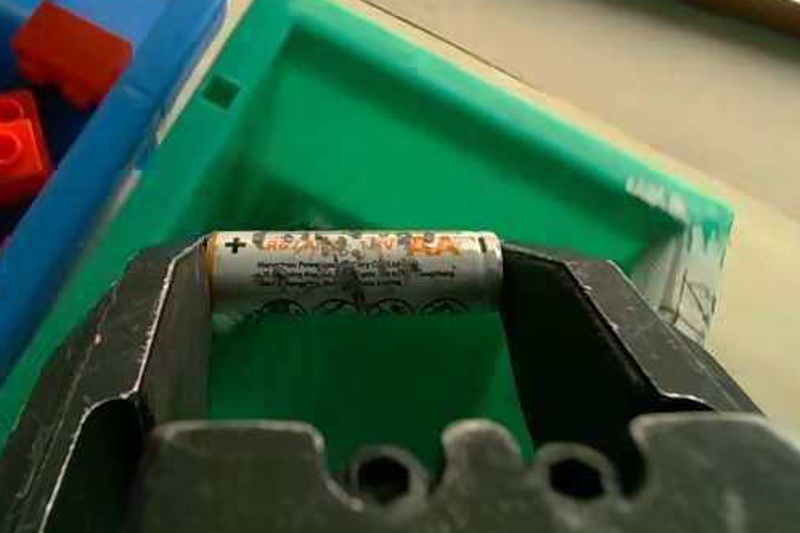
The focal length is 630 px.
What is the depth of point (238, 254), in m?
0.101
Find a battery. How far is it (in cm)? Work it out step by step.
Pixel: (267, 272)
Opposite edges: (211, 272), (502, 272)
Span in pixels = 502 − 211 = 291 px
True span ≈ 4.5 cm
Distance = focal length × true span / span in pixels = 630 × 4.5 / 291 = 9.7 cm
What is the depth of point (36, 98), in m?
0.188
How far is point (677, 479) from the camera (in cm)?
5.6
